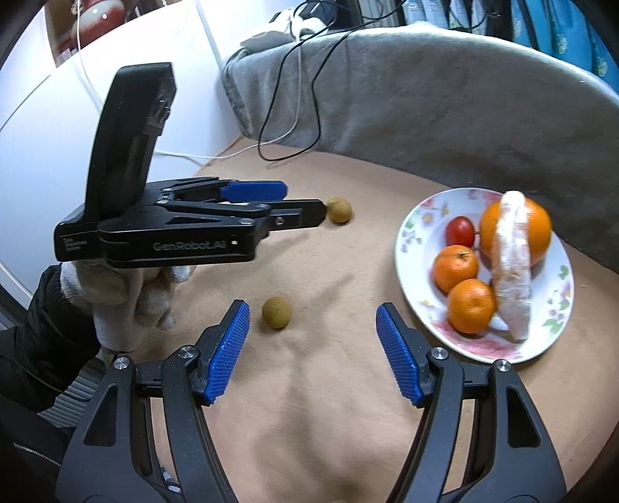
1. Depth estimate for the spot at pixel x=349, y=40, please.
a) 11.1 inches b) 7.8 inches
b) 7.8 inches
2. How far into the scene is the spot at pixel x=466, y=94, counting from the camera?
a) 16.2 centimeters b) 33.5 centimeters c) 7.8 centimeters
a) 16.2 centimeters
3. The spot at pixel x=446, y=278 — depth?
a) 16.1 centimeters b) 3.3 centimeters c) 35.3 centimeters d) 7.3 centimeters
a) 16.1 centimeters
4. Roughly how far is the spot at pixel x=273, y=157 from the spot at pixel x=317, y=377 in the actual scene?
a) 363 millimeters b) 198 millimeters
a) 363 millimeters
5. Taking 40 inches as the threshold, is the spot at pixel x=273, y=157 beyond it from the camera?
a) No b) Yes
a) No
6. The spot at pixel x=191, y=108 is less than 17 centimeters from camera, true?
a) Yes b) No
b) No
